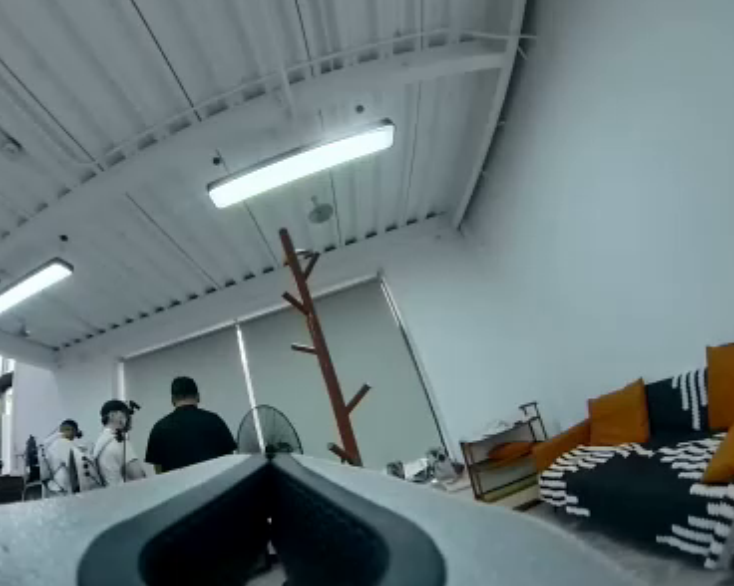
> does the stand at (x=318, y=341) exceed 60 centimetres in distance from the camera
yes
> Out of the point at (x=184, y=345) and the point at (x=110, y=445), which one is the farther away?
the point at (x=184, y=345)
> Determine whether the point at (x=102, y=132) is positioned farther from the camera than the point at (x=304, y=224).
no
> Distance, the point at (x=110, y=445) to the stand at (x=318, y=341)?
170 centimetres
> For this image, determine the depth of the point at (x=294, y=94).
153 centimetres
